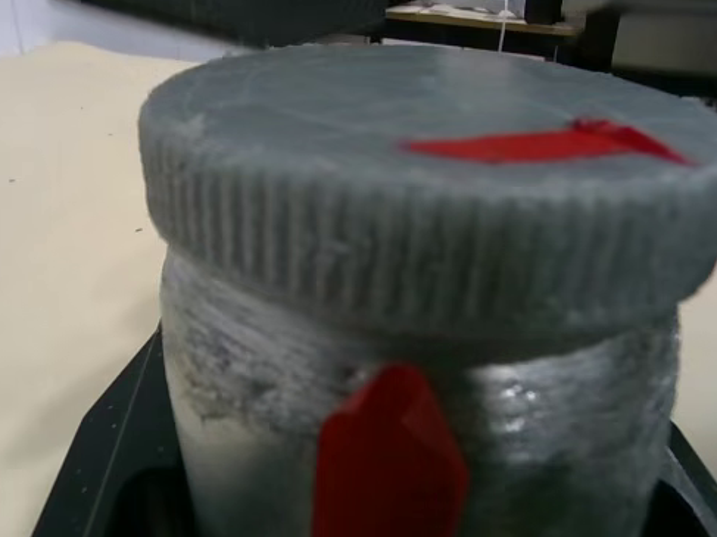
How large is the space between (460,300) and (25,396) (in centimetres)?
21.6

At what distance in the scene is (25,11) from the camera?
0.661 metres

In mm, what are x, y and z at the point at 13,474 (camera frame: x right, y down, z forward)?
(-117, 70, 188)

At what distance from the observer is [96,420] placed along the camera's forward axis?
0.209ft

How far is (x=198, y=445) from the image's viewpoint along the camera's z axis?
0.195ft

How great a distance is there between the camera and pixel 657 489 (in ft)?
0.222

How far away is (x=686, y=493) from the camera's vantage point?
0.215ft

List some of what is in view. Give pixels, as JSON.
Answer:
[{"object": "small silvery cylindrical jar", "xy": [421, 493]}]

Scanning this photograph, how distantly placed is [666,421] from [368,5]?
0.225 feet

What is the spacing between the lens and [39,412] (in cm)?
21.1

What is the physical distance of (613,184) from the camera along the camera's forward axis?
0.056 m

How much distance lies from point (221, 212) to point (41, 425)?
19.1 centimetres

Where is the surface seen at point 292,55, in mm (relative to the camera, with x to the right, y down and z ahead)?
(-9, -28, 75)

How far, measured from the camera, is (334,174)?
0.054m
